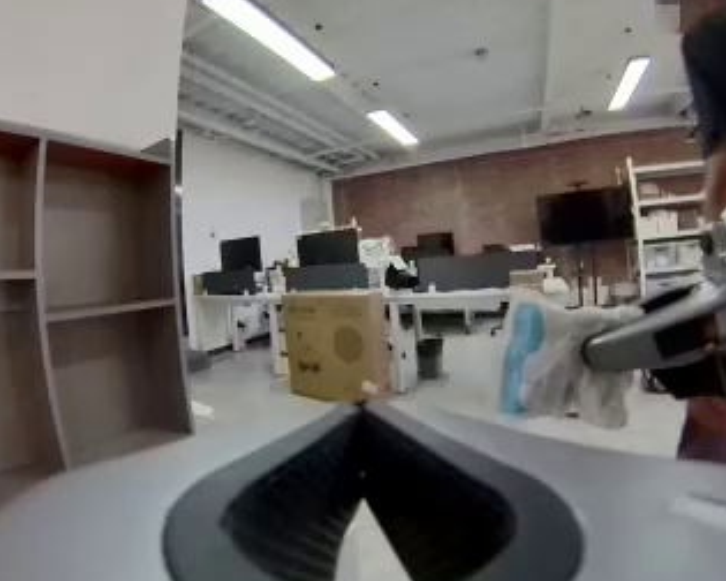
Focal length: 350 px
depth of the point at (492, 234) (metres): 5.266
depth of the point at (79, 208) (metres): 0.544
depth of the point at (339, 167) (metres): 6.128
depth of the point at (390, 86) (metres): 3.554
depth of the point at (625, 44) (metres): 2.456
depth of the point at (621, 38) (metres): 2.359
